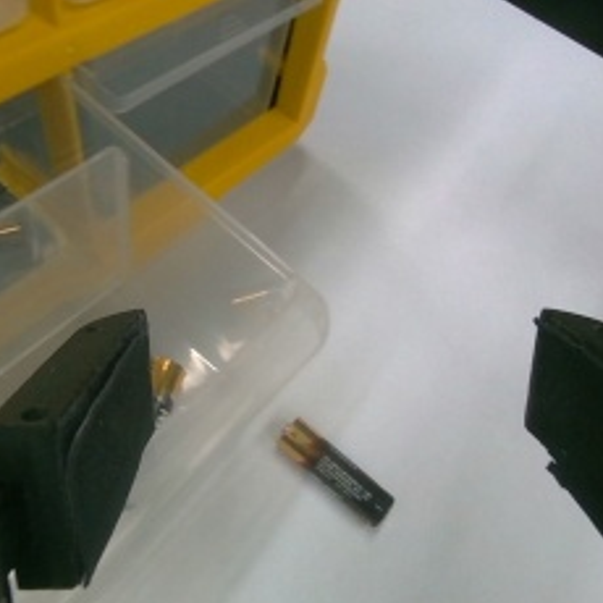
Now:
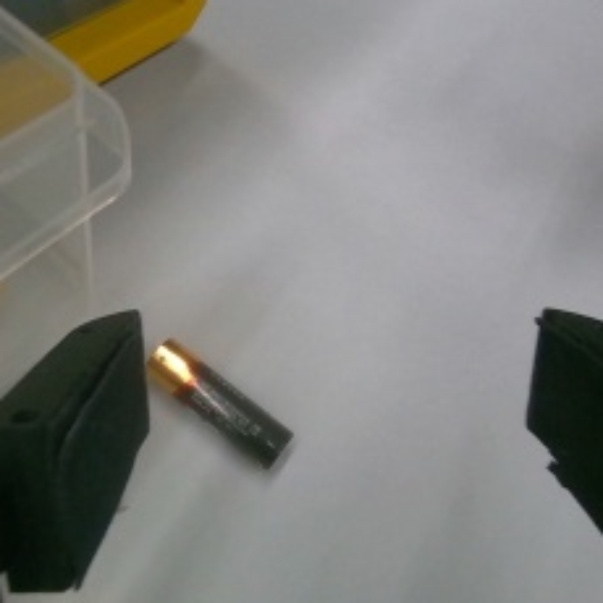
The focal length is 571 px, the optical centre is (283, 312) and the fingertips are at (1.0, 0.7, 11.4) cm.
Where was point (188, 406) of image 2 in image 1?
[313, 474]
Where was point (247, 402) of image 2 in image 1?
[359, 472]
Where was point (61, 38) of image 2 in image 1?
[201, 162]
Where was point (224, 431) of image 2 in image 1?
[341, 495]
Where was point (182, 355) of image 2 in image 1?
[308, 432]
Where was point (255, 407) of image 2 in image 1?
[365, 476]
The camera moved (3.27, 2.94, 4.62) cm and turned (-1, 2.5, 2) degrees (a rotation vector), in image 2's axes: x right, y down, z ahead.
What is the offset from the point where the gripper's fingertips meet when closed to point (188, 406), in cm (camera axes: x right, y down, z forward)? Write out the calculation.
Match in image 1: (313, 474)
Lens distortion: small
Corrected for the turn = (313, 474) rotated by (1, -2.5, -2) degrees = (293, 462)
Parallax in x = 293 − 188 = 105 px
Pixels from centre = 293 − 283 = 10 px
Depth = (focal length × move right − pixels from centre × move ahead) ÷ parallax = (571 × 3.27 − 10 × 4.62) ÷ 105 = (1867.17 − 46.2) ÷ 105 = 1820.97 ÷ 105 = 17.3 cm
Right of the camera = (x − centre x) × depth ÷ focal length = (188 − 283) × 17.3 ÷ 571 = -2.9 cm
Down from the camera = (y − centre y) × depth ÷ focal length = (406 − 312) × 17.3 ÷ 571 = 2.8 cm
From the fingertips = (right, down, depth) − fingertips = (-2.9, 2.8, 17.3) − (1.0, 0.7, 11.4) = (-3.9, 2.1, 5.9) cm
Between the fingers? no
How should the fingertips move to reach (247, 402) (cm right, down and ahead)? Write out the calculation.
Match in image 1: (359, 472)
Lens distortion: small
Corrected for the turn = (359, 472) rotated by (1, -2.5, -2) degrees = (339, 458)
Parallax in x = 339 − 247 = 92 px
Pixels from centre = 339 − 283 = 56 px
Depth = (focal length × move right − pixels from centre × move ahead) ÷ parallax = (571 × 3.27 − 56 × 4.62) ÷ 92 = (1867.17 − 258.72) ÷ 92 = 1608.45 ÷ 92 = 17.5 cm
Right of the camera = (x − centre x) × depth ÷ focal length = (247 − 283) × 17.5 ÷ 571 = -1.1 cm
Down from the camera = (y − centre y) × depth ÷ focal length = (402 − 312) × 17.5 ÷ 571 = 2.8 cm
From the fingertips = (right, down, depth) − fingertips = (-1.1, 2.8, 17.5) − (1.0, 0.7, 11.4) = (-2.1, 2.1, 6.1) cm
Between the fingers? no
